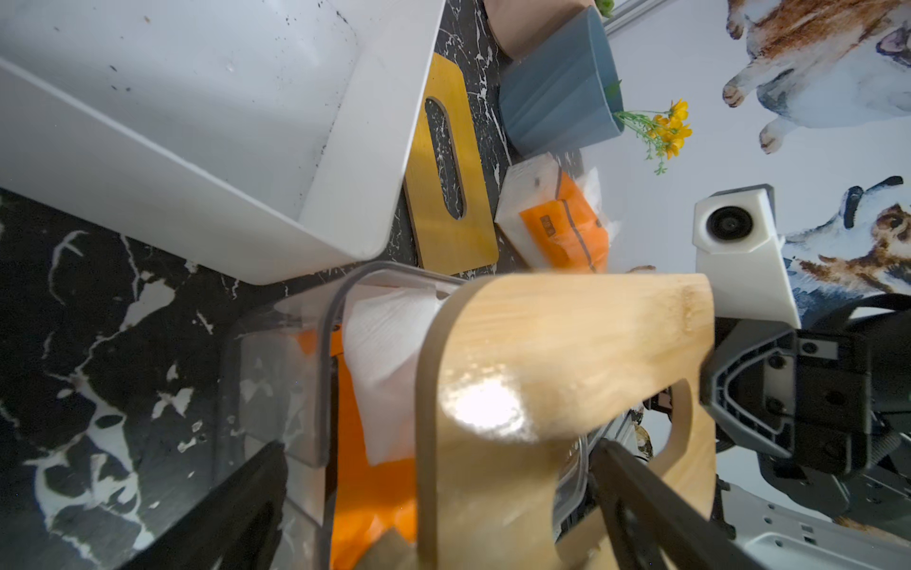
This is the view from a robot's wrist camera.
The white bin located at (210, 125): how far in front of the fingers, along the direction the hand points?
About 11.5 centimeters along the axis.

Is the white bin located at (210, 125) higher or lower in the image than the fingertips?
In the image, the white bin located at (210, 125) appears higher than the fingertips.

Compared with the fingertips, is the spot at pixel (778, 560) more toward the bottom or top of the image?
The spot at pixel (778, 560) is nearer the bottom of the image than the fingertips.

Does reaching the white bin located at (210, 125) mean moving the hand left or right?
I'm going with left.

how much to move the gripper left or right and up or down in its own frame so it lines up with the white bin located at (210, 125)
Shift 12.0 centimeters left and 8.0 centimeters up.

